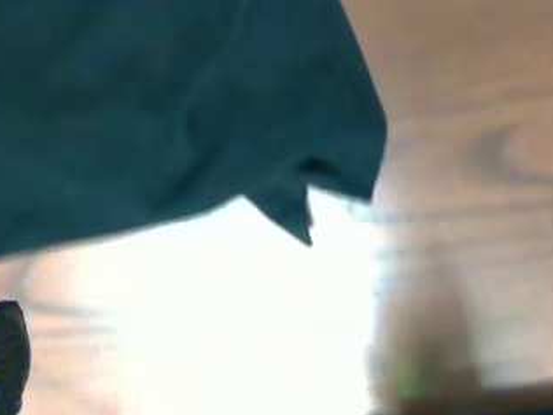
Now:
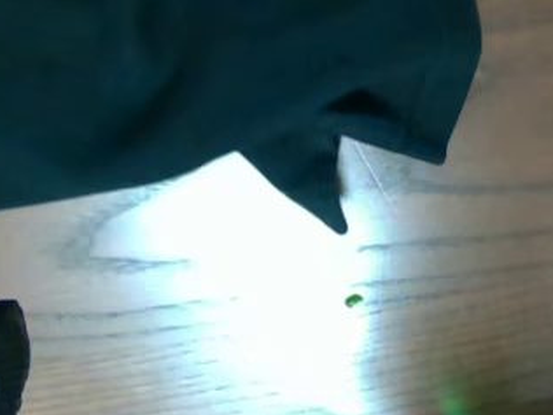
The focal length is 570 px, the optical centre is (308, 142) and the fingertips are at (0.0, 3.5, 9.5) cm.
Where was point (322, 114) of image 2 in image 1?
[294, 175]
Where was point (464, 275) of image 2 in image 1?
[394, 278]
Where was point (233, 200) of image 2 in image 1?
[239, 230]
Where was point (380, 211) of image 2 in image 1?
[335, 234]
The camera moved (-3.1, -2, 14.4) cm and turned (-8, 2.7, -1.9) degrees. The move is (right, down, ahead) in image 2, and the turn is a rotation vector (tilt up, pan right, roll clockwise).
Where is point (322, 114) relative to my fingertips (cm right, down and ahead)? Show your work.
Match in image 1: (294, 175)
Lens distortion: small
Corrected for the turn = (294, 175) rotated by (8, -2.7, 1.9) degrees = (267, 94)
Disparity in x = 267 - 322 = -55 px
Pixels from centre = 267 - 308 = -41 px
Depth = (focal length * move right - pixels from centre * move ahead) / disparity = (570 * (-3.1) - (-41) * 14.4) / (-55) = (-1767 - (-590.4)) / (-55) = -1176.6 / (-55) = 21.4 cm
Right of the camera = (x - centre x) * depth / focal length = (322 - 308) * 21.4 / 570 = 0.5 cm
Down from the camera = (y - centre y) * depth / focal length = (114 - 142) * 21.4 / 570 = -1.1 cm
Offset = (right, down, depth) - fingertips = (0.5, -1.1, 21.4) - (0.0, 3.5, 9.5) = (0.5, -4.6, 11.9) cm
Between the fingers? no
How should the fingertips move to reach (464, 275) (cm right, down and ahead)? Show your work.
Match in image 1: (394, 278)
Lens distortion: small
Corrected for the turn = (394, 278) rotated by (8, -2.7, 1.9) degrees = (362, 198)
Disparity in x = 362 - 464 = -102 px
Pixels from centre = 362 - 308 = 54 px
Depth = (focal length * move right - pixels from centre * move ahead) / disparity = (570 * (-3.1) - 54 * 14.4) / (-102) = (-1767 - 777.6) / (-102) = -2544.6 / (-102) = 24.9 cm
Right of the camera = (x - centre x) * depth / focal length = (464 - 308) * 24.9 / 570 = 6.8 cm
Down from the camera = (y - centre y) * depth / focal length = (275 - 142) * 24.9 / 570 = 5.8 cm
Offset = (right, down, depth) - fingertips = (6.8, 5.8, 24.9) - (0.0, 3.5, 9.5) = (6.8, 2.3, 15.4) cm
Between the fingers? no
